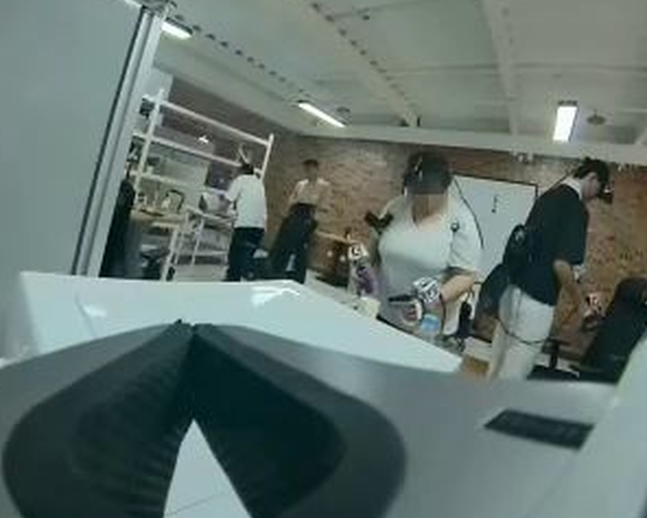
The actual distance between pixel (57,208) and pixel (390,134) is close to 19 feet.
The scene depth at pixel (497,210) is 11 feet.
The scene depth at pixel (390,134) is 18 feet.
